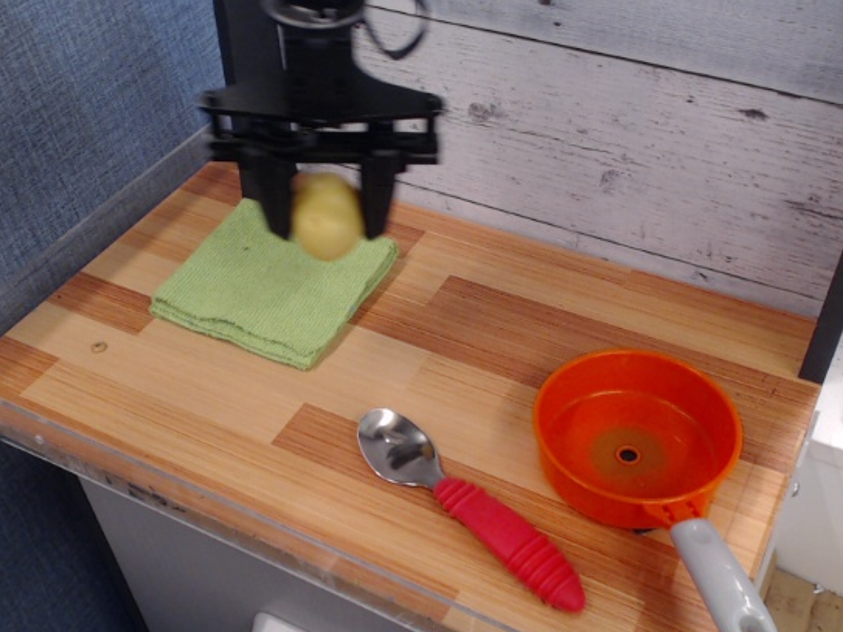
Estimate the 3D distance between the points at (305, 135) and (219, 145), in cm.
3.7
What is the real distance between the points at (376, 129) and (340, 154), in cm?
2.0
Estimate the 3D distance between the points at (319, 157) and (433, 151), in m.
0.051
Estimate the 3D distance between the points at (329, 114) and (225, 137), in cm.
5.0
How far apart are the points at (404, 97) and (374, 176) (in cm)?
3.6
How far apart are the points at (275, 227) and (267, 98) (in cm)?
6.0
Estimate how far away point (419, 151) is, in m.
0.416
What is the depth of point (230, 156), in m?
0.413
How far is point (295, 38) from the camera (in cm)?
36.6
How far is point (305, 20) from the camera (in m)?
0.355
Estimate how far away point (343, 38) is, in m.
0.367
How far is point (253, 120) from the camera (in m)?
0.407
